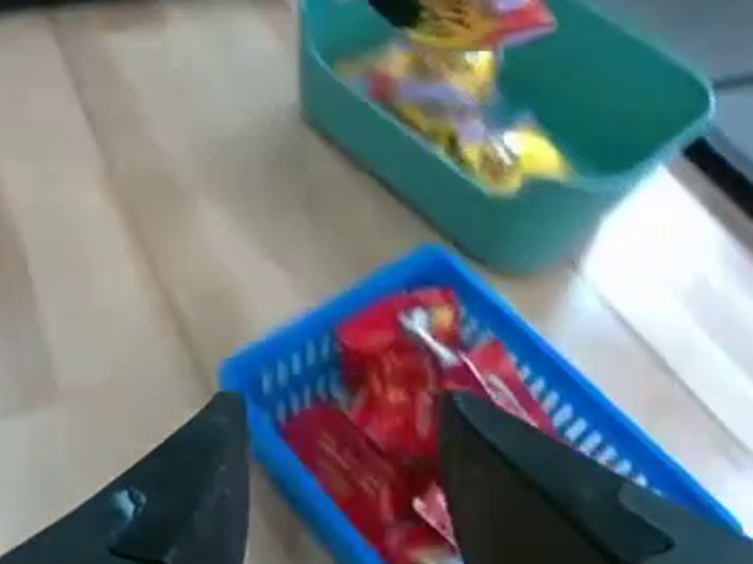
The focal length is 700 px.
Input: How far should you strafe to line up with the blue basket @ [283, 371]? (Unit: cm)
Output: 1.5 cm left
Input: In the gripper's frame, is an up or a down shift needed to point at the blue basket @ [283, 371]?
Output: down
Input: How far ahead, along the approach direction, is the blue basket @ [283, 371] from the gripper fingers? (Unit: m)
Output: 0.137 m
